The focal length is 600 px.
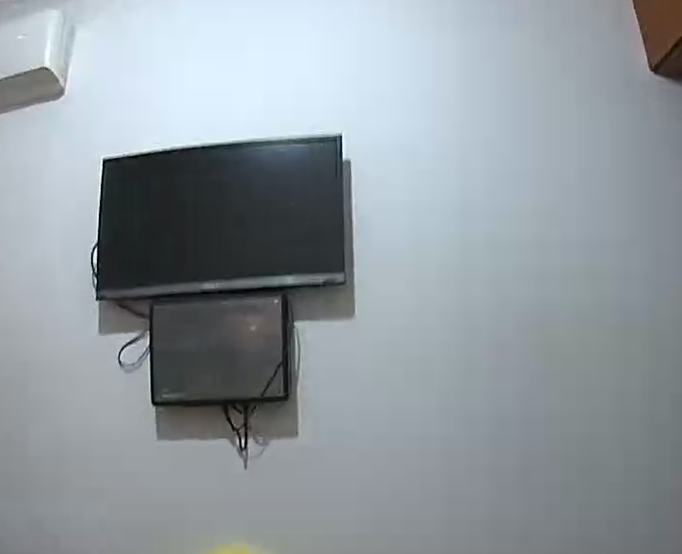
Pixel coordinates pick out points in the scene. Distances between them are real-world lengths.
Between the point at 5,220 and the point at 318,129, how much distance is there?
3.550 ft

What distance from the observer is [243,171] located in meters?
1.747

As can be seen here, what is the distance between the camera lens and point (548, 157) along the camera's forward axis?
1815mm

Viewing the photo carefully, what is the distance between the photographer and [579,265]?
174.2 centimetres

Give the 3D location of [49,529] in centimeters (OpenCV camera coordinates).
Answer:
(-93.8, 73.8, 162.1)

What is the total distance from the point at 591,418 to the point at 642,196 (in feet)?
2.447

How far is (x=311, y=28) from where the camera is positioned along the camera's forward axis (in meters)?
1.931

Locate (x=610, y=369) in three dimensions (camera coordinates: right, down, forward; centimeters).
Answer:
(80.8, 25.4, 167.6)

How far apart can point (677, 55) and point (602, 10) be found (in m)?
0.352

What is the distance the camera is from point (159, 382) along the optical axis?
5.346 feet

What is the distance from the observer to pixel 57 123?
6.232 ft

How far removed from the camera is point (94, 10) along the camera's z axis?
6.531 ft

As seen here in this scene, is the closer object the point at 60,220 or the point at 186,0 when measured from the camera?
the point at 60,220

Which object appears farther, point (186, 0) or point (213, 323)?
point (186, 0)

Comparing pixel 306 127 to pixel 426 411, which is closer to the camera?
pixel 426 411

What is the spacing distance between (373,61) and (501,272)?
802mm

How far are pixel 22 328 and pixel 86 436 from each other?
1.367 ft

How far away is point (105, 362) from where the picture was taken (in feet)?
5.657

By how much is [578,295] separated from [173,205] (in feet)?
4.028

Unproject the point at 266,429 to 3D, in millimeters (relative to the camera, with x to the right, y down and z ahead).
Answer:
(-215, 427, 1669)

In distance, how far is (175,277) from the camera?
169.0 cm
